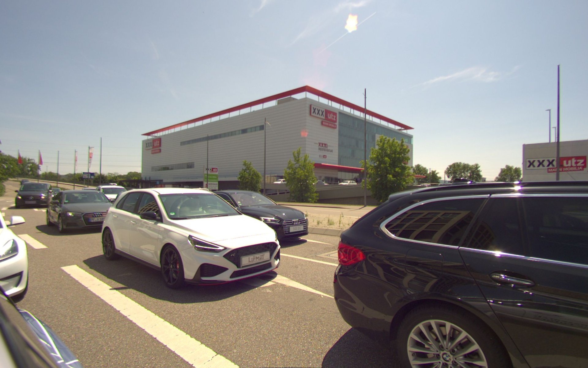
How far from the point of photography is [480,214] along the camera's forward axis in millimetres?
2060

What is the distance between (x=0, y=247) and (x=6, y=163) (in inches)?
3730

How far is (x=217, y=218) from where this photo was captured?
16.6 ft

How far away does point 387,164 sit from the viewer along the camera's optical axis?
33.1m

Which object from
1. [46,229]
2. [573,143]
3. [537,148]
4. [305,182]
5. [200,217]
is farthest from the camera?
[305,182]

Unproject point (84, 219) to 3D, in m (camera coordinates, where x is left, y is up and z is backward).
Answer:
(6.59, -1.15, -9.83)

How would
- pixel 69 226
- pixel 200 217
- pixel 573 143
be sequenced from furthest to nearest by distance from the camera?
pixel 573 143 > pixel 69 226 > pixel 200 217

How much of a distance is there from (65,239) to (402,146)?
103ft

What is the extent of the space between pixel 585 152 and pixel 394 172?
1608 centimetres

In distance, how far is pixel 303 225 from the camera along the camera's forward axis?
7830mm

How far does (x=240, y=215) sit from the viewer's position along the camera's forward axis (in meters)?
5.52

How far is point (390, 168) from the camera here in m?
33.0

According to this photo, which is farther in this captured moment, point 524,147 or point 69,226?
point 524,147

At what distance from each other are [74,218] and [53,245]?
1964 mm

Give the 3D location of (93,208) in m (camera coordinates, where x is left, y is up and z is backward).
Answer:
(6.58, -0.82, -10.28)

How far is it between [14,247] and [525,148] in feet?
124

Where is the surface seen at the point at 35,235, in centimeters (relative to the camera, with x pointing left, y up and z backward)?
(804, -161, -969)

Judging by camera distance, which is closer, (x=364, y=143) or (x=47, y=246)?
(x=47, y=246)

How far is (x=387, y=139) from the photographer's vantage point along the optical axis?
1337 inches

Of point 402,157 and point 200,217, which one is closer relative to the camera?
point 200,217

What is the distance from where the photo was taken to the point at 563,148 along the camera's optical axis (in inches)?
1109

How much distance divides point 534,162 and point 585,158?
140 inches

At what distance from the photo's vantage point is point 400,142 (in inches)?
1320
